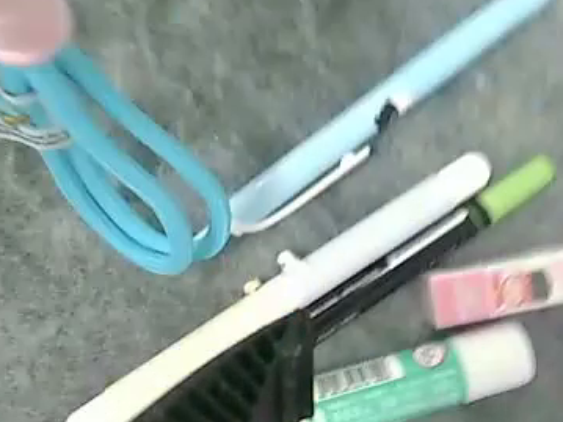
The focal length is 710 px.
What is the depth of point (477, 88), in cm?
22.2
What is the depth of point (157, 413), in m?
0.098
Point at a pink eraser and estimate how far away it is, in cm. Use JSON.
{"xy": [546, 278], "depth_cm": 21.5}
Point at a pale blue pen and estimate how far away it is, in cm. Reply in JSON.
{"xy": [336, 149], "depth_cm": 20.7}
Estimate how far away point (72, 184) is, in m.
0.179
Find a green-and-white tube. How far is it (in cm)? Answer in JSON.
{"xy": [469, 366], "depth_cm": 20.6}
